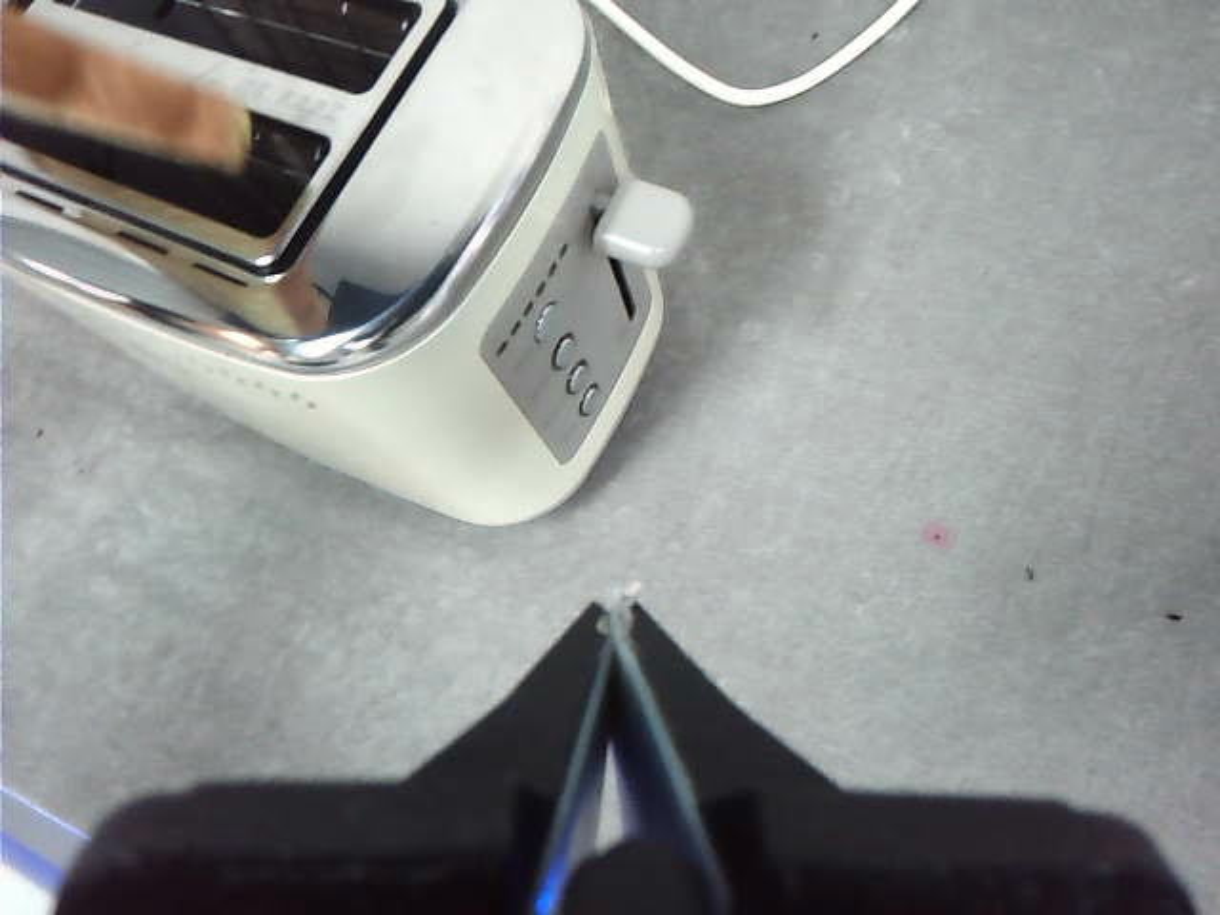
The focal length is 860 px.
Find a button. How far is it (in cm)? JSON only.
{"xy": [643, 225], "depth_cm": 27.9}
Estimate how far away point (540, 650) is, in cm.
37.6
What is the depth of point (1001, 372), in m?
0.382
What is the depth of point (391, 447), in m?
0.292
